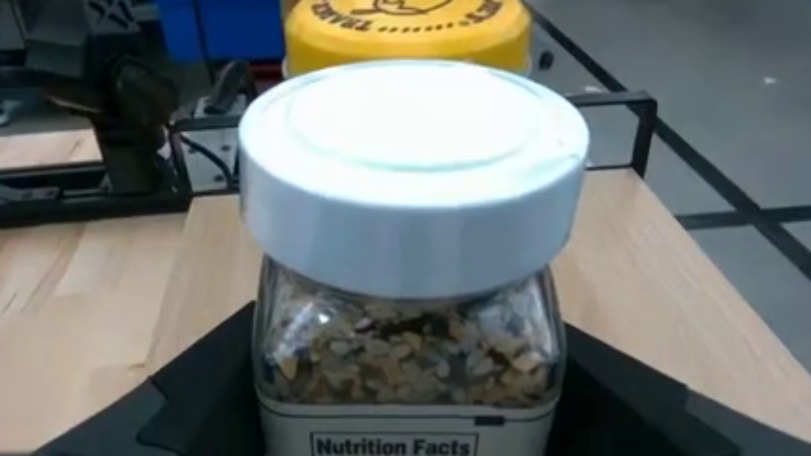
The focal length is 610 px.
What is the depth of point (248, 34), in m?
1.884
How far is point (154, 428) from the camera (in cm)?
6.3
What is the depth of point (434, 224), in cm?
6.7
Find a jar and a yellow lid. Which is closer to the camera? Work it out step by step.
Jar: pixel (412, 158), depth: about 7.2 cm
Yellow lid: pixel (400, 17), depth: about 11.5 cm
Compare the depths: 7.2 < 11.5
Closer to the camera: jar
